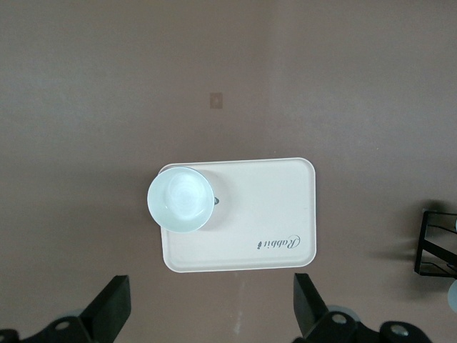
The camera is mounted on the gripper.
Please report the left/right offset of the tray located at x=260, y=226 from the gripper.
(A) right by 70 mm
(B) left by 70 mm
(A)

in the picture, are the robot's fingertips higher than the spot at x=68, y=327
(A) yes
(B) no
(A)

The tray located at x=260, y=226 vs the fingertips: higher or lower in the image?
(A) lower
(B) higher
(B)

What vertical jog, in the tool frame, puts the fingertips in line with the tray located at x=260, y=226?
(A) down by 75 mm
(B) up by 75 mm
(A)

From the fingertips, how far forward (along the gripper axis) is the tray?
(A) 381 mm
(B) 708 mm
(A)

